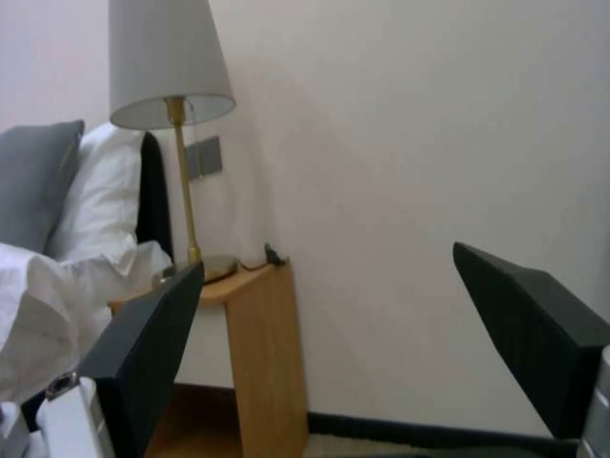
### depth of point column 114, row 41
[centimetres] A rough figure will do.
Looking through the camera, point column 114, row 41 is about 75 centimetres away.

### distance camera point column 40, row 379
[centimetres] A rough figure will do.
Point column 40, row 379 has a depth from the camera of 67 centimetres.

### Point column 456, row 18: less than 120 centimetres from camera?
Yes.

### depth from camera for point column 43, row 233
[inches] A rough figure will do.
Measured from the camera, point column 43, row 233 is 35 inches away.

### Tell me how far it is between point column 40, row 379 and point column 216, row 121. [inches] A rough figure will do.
Straight-line distance, point column 40, row 379 to point column 216, row 121: 27 inches.

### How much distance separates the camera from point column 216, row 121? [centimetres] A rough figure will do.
Along the camera's viewing axis, point column 216, row 121 is 104 centimetres out.

